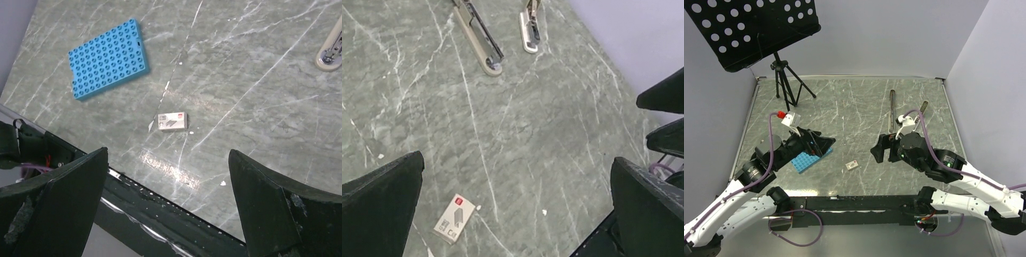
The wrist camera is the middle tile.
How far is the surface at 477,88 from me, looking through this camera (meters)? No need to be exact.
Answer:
0.55
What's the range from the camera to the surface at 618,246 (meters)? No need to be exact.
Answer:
0.53
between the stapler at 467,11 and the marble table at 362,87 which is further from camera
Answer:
stapler
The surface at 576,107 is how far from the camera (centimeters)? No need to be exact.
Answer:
65
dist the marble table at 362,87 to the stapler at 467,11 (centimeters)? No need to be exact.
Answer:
24
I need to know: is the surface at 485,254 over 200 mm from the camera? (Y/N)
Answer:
Y.
